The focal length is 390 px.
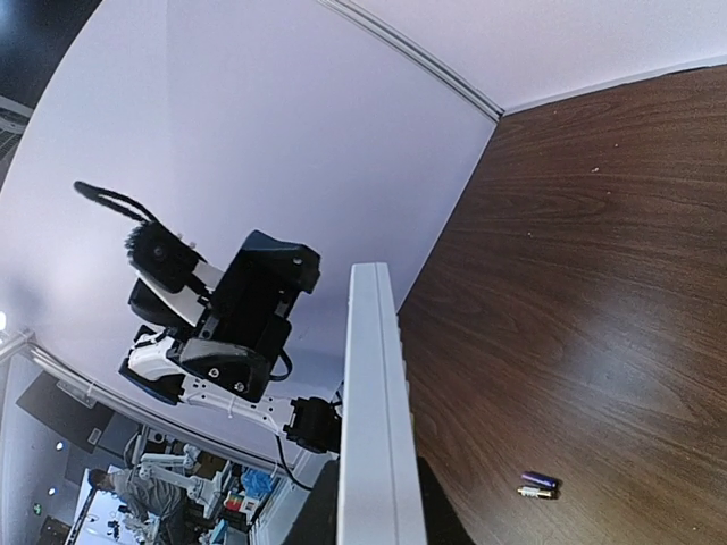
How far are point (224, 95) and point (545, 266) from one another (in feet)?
2.211

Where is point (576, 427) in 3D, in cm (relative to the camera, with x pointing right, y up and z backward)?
(21.0, -16.0, -33.0)

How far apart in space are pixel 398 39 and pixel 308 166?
0.361m

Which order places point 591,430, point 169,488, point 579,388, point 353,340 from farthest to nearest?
1. point 169,488
2. point 579,388
3. point 591,430
4. point 353,340

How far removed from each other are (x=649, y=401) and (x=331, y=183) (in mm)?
681

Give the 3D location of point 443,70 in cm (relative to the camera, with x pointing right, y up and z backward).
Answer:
(17.1, 45.8, -79.6)

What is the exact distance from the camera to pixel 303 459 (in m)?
0.836

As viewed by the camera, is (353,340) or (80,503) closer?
(353,340)

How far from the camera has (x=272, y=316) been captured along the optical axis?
0.287m

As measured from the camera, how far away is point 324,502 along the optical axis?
68 millimetres

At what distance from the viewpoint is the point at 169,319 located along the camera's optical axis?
1.085 ft

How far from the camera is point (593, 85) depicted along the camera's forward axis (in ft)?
1.782

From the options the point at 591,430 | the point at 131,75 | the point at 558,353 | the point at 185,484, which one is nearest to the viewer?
the point at 591,430

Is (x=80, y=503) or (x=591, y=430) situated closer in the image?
(x=591, y=430)

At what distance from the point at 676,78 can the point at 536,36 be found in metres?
0.258

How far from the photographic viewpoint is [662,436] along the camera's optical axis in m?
0.243

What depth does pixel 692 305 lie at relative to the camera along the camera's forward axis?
0.272m

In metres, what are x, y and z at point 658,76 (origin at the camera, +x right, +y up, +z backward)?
(0.428, 0.286, -0.407)

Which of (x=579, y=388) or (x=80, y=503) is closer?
(x=579, y=388)

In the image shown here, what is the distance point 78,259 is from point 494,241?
0.823m

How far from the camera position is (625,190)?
406 mm

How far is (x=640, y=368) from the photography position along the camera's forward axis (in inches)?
11.71

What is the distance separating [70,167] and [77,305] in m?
0.296
